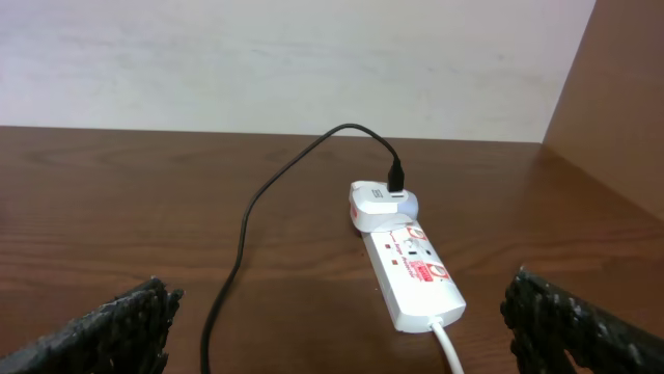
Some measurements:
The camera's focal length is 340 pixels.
1. What distance is pixel 448,136 from the camera at?
Approximately 0.655m
2. Seen from the camera, which is farther off, pixel 606,238 or pixel 647,125?
Pixel 647,125
3. What is the depth value of pixel 125,240?
Approximately 0.343m
